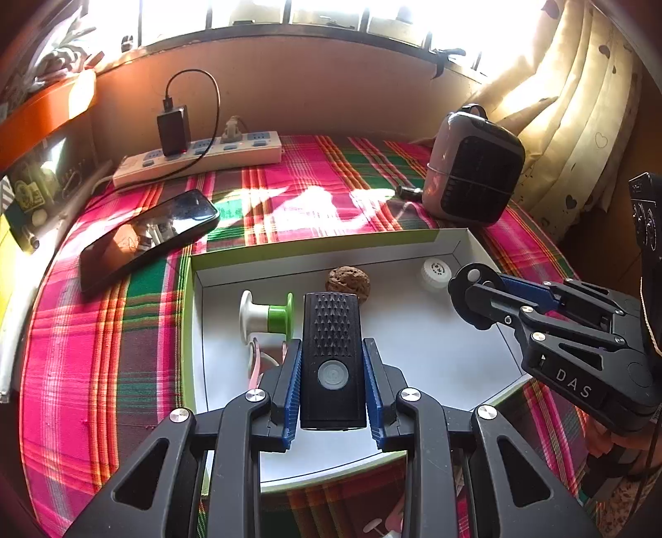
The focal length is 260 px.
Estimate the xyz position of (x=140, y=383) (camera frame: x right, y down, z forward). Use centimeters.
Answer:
(-13.0, 7.0, 12.7)

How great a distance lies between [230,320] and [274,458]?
9.7 centimetres

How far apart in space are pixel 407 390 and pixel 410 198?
0.276 meters

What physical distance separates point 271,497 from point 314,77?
552 millimetres

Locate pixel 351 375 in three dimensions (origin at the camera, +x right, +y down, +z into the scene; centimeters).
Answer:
(0.9, 4.0, 10.4)

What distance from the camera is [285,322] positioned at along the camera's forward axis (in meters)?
0.147

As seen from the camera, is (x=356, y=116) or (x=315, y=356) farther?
(x=356, y=116)

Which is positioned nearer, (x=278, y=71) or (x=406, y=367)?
(x=406, y=367)

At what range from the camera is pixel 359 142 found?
0.418 metres

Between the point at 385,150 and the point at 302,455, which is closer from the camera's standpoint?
the point at 302,455

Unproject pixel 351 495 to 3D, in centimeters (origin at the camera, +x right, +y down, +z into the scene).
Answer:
(1.2, 12.3, 10.8)

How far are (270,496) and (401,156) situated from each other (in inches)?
19.23

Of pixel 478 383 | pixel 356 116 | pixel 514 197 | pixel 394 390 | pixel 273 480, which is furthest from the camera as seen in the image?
pixel 514 197

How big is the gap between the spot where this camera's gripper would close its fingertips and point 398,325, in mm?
73

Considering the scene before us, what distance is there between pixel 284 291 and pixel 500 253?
26.4cm

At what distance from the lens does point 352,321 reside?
12.0 cm

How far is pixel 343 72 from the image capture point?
353mm

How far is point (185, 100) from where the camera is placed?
32.0cm

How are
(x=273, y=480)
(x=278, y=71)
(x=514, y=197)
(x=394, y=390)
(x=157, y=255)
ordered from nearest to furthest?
1. (x=394, y=390)
2. (x=273, y=480)
3. (x=157, y=255)
4. (x=278, y=71)
5. (x=514, y=197)

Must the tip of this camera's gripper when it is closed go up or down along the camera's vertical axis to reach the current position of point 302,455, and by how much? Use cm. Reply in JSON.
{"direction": "down", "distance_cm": 6.4}

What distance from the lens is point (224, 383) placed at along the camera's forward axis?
13.9 cm

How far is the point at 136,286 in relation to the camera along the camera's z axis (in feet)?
0.565

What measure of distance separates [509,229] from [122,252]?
19.37 inches

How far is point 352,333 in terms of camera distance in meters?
0.116

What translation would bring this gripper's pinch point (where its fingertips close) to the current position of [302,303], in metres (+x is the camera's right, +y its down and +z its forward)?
(-0.020, -0.019, 0.054)

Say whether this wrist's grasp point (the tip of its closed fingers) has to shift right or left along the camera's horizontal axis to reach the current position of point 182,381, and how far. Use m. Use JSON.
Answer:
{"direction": "left", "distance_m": 0.073}

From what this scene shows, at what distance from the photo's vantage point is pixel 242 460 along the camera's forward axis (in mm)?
50
